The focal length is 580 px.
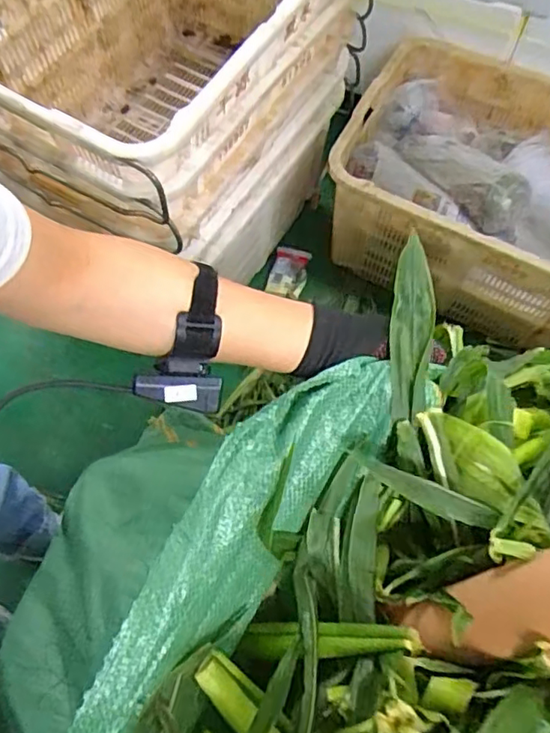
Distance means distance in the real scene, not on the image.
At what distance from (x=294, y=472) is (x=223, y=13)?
1.35 metres

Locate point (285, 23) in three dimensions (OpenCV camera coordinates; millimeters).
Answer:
(17, -573, 976)

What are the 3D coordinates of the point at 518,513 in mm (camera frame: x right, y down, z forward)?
(171, 104, 423)

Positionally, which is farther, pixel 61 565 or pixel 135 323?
pixel 61 565

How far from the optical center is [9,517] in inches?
38.90

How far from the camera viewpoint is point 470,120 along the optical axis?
4.452ft

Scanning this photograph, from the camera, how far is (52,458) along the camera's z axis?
51.10 inches

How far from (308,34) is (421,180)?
387 millimetres

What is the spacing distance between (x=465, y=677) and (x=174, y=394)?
0.28m

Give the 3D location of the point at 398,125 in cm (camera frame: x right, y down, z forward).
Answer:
(28.2, -55.6, 136.3)

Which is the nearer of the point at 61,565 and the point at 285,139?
the point at 61,565

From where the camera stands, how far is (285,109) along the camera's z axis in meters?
1.12

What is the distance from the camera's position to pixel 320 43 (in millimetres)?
1107

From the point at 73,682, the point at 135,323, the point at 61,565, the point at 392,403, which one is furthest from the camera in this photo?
the point at 61,565

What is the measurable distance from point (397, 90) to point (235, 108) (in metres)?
0.54

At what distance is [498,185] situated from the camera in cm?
116.2

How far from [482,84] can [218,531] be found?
131.0 cm

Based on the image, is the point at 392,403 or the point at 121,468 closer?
the point at 392,403

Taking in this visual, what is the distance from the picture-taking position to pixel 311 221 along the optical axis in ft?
5.00

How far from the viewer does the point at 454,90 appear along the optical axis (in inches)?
55.64

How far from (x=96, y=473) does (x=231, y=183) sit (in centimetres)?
57.9

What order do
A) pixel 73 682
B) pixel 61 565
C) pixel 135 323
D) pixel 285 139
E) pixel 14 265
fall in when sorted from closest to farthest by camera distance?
pixel 14 265 < pixel 135 323 < pixel 73 682 < pixel 61 565 < pixel 285 139

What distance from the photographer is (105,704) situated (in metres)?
0.39
